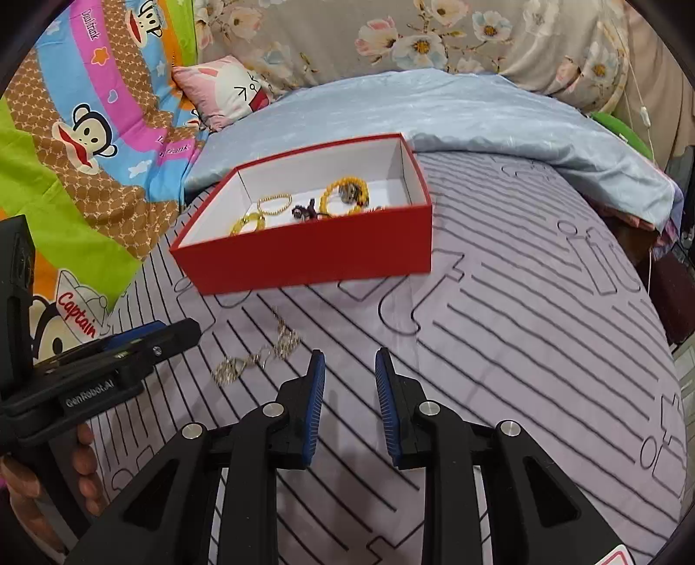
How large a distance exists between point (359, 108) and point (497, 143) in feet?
1.166

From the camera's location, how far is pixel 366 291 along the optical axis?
218 millimetres

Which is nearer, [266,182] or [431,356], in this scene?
[431,356]

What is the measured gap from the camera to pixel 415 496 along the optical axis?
116 mm

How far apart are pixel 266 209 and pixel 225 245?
162 millimetres

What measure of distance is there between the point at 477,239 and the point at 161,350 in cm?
26.4

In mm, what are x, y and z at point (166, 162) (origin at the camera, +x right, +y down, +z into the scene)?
(-438, -312, 482)

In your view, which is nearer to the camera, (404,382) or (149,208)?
(404,382)

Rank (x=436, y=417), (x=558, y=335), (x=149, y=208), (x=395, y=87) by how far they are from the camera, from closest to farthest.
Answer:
(x=436, y=417), (x=558, y=335), (x=149, y=208), (x=395, y=87)

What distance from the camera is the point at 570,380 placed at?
13.0cm

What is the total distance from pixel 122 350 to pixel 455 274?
9.15 inches

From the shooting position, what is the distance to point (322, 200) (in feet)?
1.007

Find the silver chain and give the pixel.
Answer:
[256, 354]

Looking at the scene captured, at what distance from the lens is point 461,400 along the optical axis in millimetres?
148

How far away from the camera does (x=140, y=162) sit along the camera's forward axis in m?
0.436

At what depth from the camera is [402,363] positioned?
0.173 meters

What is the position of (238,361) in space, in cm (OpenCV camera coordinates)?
(-8.9, 5.5, 19.8)

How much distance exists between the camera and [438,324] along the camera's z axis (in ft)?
0.610
